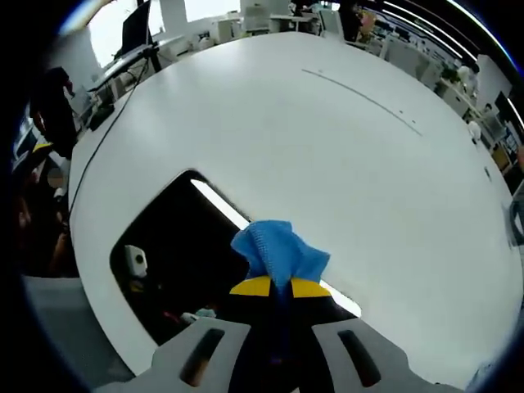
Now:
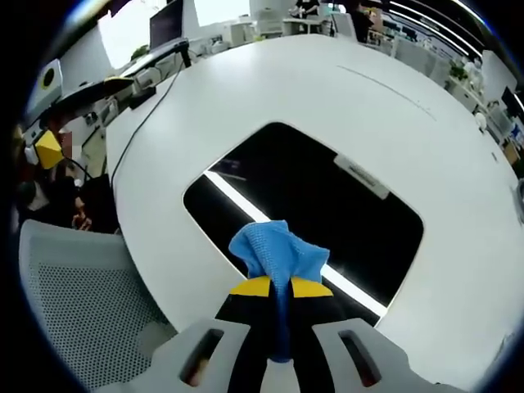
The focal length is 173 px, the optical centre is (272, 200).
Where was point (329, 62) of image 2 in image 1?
[295, 65]
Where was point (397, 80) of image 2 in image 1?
[379, 85]
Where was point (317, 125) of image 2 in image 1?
[239, 170]
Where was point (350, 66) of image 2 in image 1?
[321, 69]
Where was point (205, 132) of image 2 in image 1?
[130, 179]
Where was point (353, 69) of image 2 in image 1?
[323, 72]
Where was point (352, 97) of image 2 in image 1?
[306, 116]
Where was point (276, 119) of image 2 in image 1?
[194, 162]
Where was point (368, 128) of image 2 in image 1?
[314, 168]
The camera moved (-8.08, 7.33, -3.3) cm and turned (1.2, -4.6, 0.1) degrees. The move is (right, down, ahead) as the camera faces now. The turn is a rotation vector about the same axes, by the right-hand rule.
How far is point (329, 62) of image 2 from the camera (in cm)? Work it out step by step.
In image 1: (295, 65)
Lens distortion: too large to triangulate
Estimated depth ≈ 35.4 cm
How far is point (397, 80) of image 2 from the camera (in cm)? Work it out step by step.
In image 1: (379, 85)
Lens distortion: too large to triangulate
Estimated depth ≈ 32.9 cm
